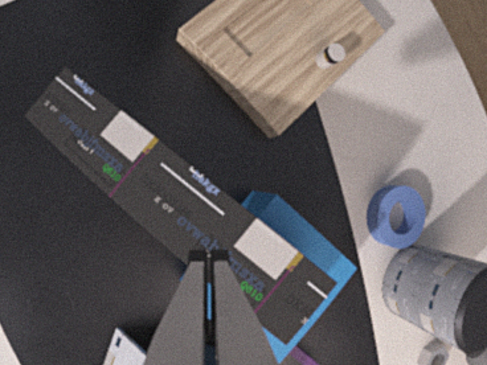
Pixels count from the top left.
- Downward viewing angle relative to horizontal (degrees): 76
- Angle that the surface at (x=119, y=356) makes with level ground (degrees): 53
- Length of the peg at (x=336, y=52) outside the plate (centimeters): 2.3
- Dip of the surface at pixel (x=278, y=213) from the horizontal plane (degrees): 0
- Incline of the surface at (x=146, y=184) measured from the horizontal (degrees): 21
